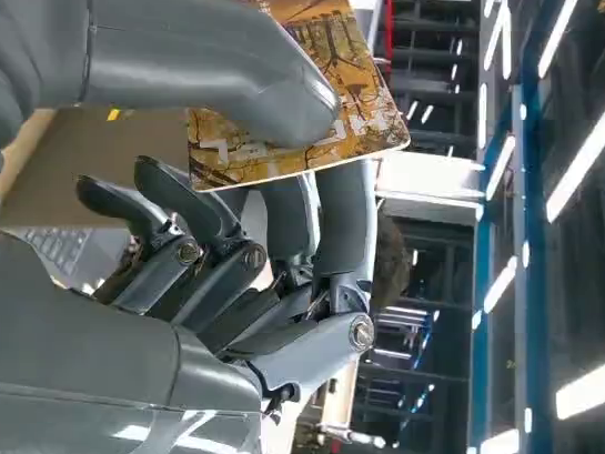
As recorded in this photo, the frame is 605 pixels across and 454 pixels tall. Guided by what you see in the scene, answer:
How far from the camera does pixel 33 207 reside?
52.6 cm

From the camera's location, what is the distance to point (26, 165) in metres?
0.580

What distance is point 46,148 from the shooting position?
0.585 meters

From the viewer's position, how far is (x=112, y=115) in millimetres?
572

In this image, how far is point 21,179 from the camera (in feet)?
1.861

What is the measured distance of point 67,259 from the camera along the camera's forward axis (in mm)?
679

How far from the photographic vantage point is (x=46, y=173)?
55.5 cm
